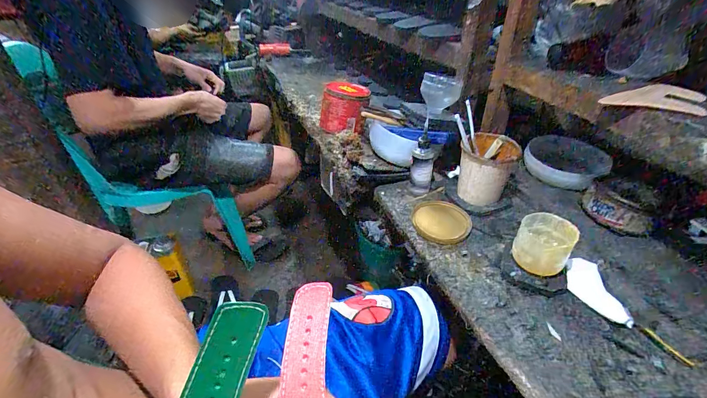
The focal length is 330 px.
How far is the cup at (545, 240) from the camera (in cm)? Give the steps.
Edges: (556, 215), (531, 274)
True size ~ 9.0 cm
Apparent size = sqrt((556 - 531)**2 + (274 - 215)**2) = 64 px
Depth = focal length * true size / apparent size = 330 * 9.0 / 64 = 46.4 cm
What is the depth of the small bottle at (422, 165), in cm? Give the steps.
Edges: (424, 134), (418, 195)
True size ~ 11.2 cm
Apparent size = sqrt((424 - 418)**2 + (195 - 134)**2) = 61 px
Depth = focal length * true size / apparent size = 330 * 11.2 / 61 = 60.6 cm
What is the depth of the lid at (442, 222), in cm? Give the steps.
Edges: (411, 221), (472, 222)
True size ~ 10.3 cm
Apparent size = sqrt((472 - 411)**2 + (222 - 221)**2) = 61 px
Depth = focal length * true size / apparent size = 330 * 10.3 / 61 = 55.7 cm
